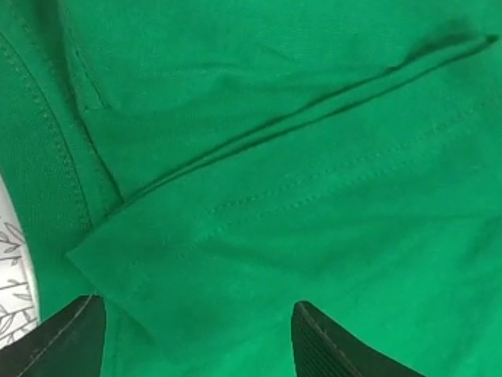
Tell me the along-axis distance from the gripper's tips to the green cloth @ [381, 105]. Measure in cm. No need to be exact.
6 centimeters.

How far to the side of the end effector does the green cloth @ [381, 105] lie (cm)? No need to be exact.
Right 6 centimeters.

